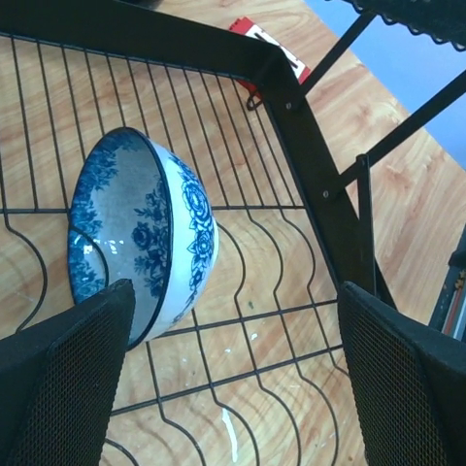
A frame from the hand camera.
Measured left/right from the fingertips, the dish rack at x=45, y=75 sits 158 mm left.
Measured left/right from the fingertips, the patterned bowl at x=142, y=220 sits 63 mm left.
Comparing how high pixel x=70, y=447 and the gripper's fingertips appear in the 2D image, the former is lower.
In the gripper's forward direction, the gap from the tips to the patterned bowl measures 103 mm.
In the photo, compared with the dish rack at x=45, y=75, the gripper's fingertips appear lower.
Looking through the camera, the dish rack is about 335 mm away.
